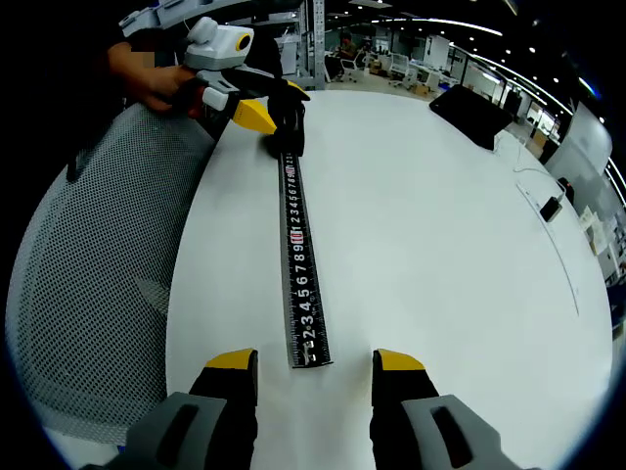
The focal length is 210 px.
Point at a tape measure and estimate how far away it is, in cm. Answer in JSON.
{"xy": [307, 340], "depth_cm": 12.4}
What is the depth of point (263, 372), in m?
0.125
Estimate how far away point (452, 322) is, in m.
0.137
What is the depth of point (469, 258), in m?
0.168
